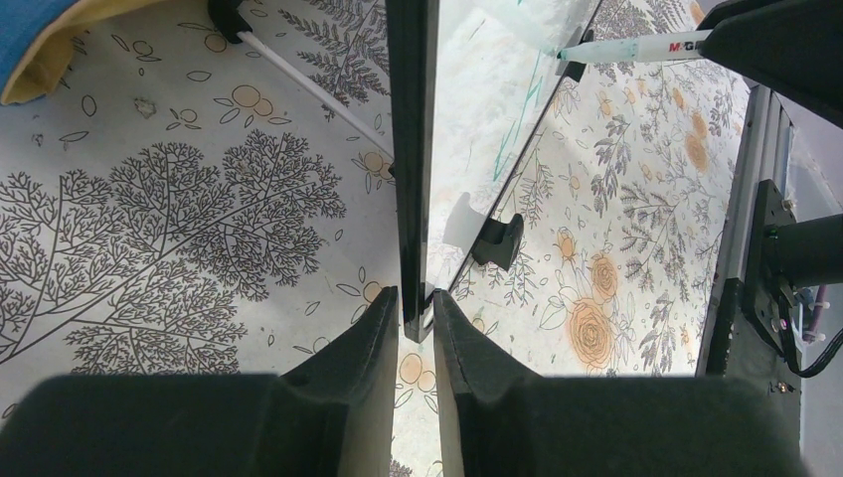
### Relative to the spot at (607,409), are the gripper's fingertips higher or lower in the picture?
higher

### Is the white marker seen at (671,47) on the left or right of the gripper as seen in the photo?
right

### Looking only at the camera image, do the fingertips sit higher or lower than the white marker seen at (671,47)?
lower

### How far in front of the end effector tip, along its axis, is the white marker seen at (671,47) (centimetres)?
8.0

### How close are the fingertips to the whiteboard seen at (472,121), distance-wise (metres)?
0.065

